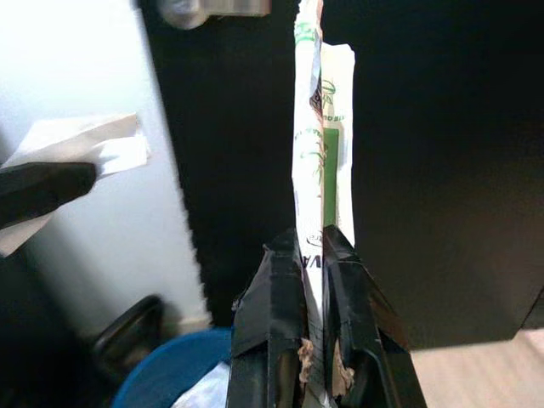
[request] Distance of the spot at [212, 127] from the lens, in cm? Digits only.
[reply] 52.4
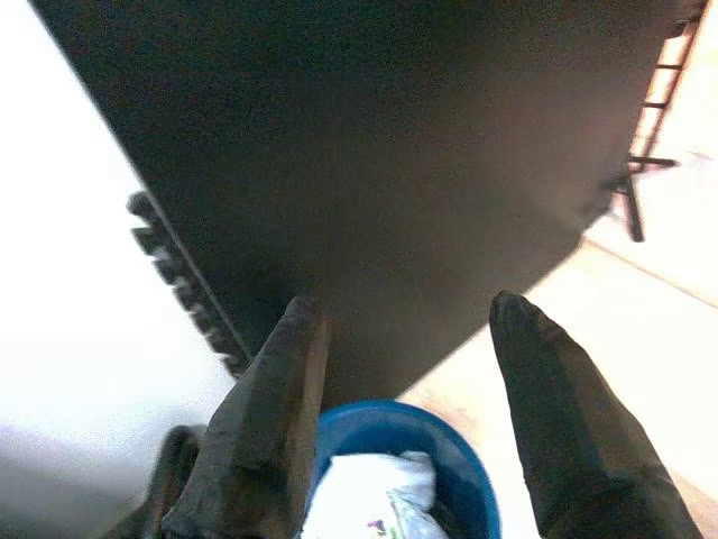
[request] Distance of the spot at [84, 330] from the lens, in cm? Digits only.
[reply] 57.7
